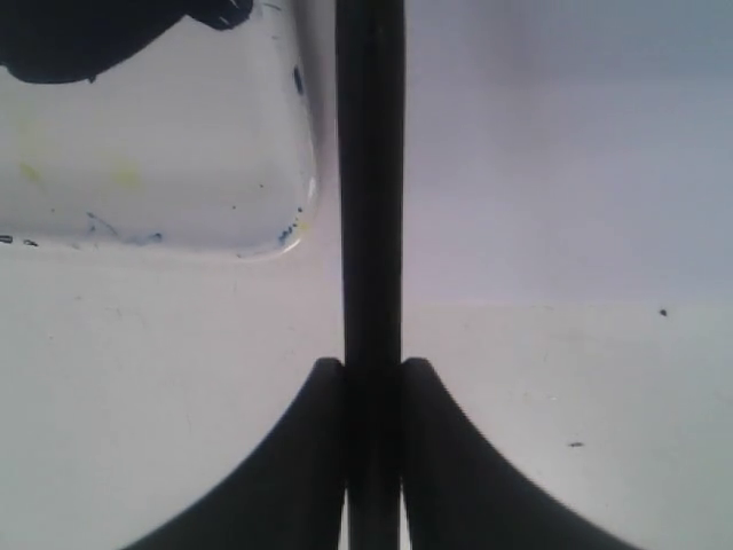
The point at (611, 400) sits 17.6 centimeters from the camera.
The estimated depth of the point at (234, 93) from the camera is 16.2 centimeters.
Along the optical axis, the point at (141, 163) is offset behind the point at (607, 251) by 3.3 centimeters.
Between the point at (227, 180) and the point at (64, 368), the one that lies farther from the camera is the point at (64, 368).
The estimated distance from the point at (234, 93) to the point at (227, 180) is 2.9 centimeters.
